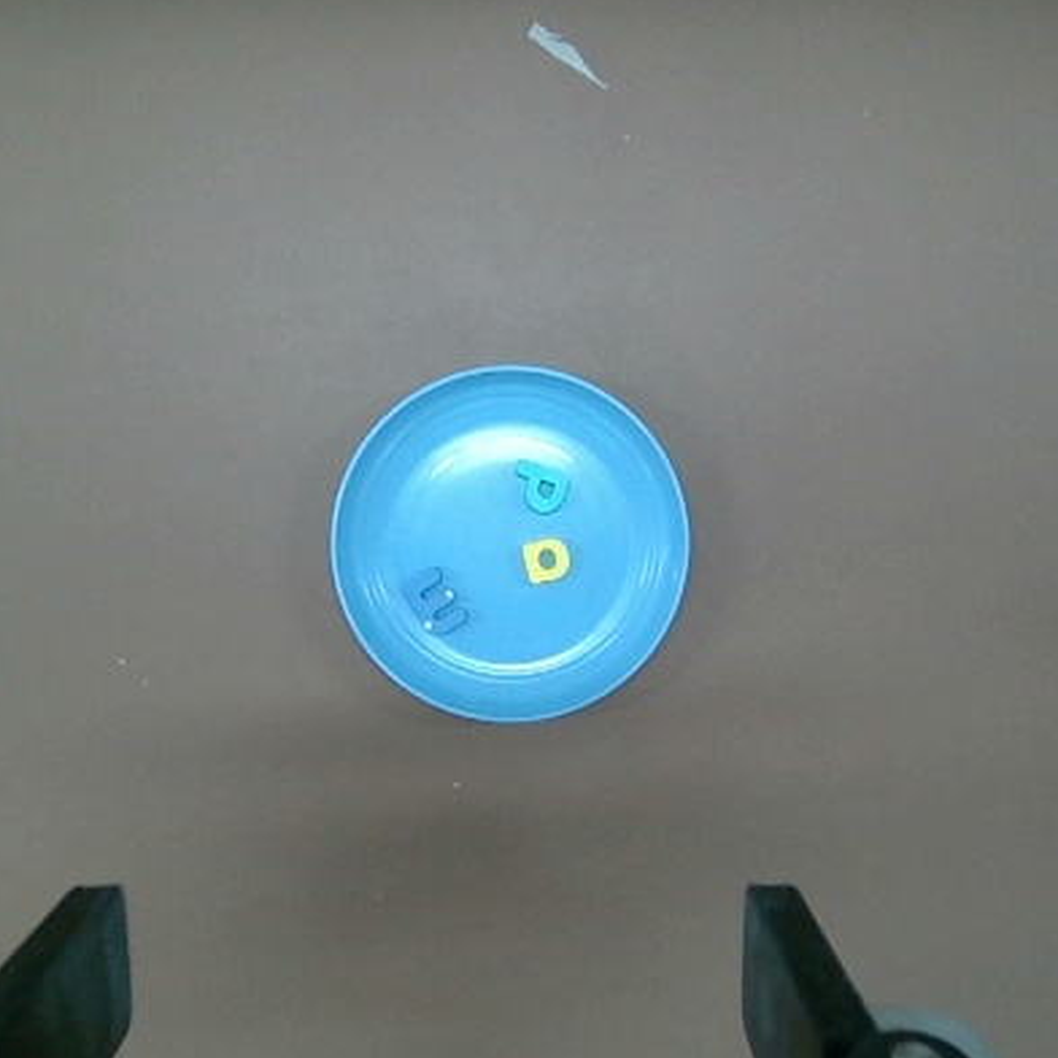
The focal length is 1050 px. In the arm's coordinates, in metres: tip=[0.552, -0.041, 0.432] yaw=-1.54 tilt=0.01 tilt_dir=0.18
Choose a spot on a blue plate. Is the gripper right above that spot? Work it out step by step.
Blue plate: at (511, 514)
Spot straight below the gripper: (490, 565)
Error right in the image ≈ 0.012 m
Error up in the image ≈ 0.030 m
Image right, in the arm's axes = (cos(yaw), sin(yaw)) = (cos(-1.54), sin(-1.54)) = (0.031, -1.000)
Image up, in the arm's axes = (-sin(yaw), cos(yaw)) = (1.000, 0.031)
Move = error right × image right + error up × image up = 0.012 × (0.031, -1.000) + 0.030 × (1.000, 0.031) = (0.030, -0.011) m
Goal = tip + move = (0.552, -0.041) + (0.030, -0.011) = (0.582, -0.052) m
Length of the move = √(0.030² + (-0.011)²) = 0.032 m
Lined up (within 0.02 m)? 0.032 ≥ 0.02, so no
